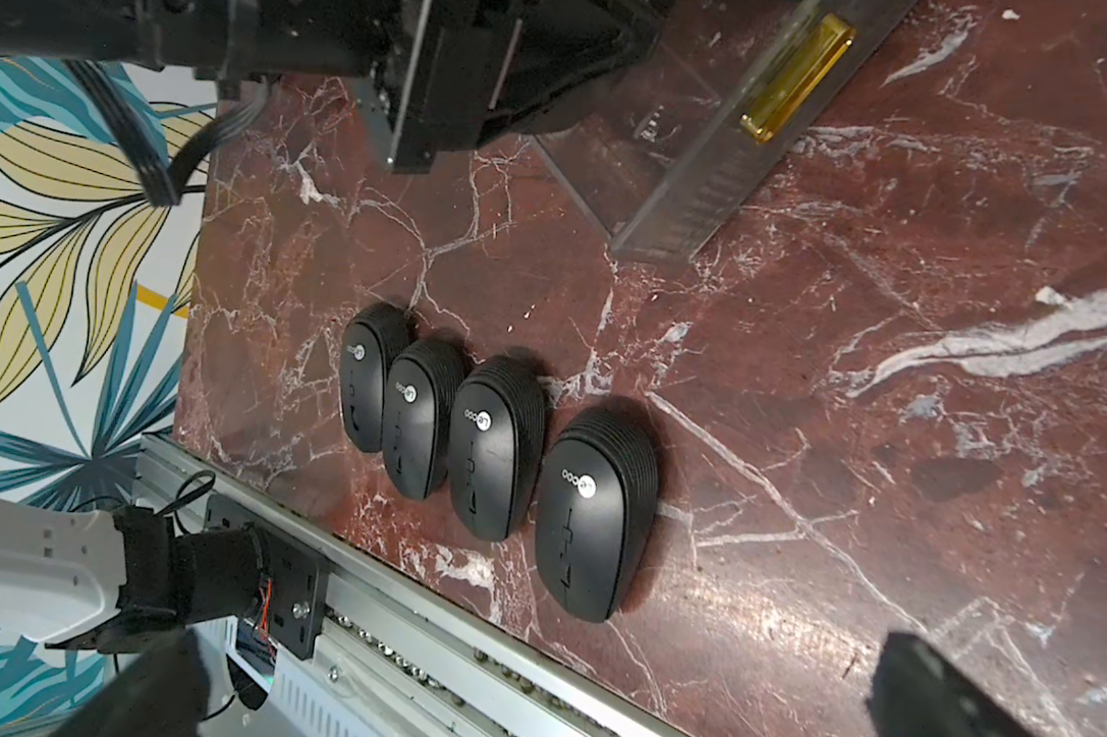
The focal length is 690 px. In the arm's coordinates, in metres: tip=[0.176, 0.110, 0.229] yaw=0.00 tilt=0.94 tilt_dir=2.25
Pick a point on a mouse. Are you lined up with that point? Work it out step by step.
Mouse: at (599, 467)
Spot straight below the gripper: (921, 521)
Error right in the image ~ -0.130 m
Error up in the image ~ 0.016 m
Image right, in the arm's axes = (cos(yaw), sin(yaw)) = (cos(0.00), sin(0.00)) = (1.000, 0.000)
Image up, in the arm's axes = (-sin(yaw), cos(yaw)) = (0.000, 1.000)
Move = error right * image right + error up * image up = -0.130 * (1.000, 0.000) + 0.016 * (0.000, 1.000) = (-0.130, 0.016) m
New position = tip + move = (0.176, 0.110) + (-0.130, 0.016) = (0.046, 0.126) m
Length of the move = sqrt((-0.130)**2 + 0.016**2) = 0.131 m
Lined up (within 0.02 m)? 0.131 >= 0.02, so no
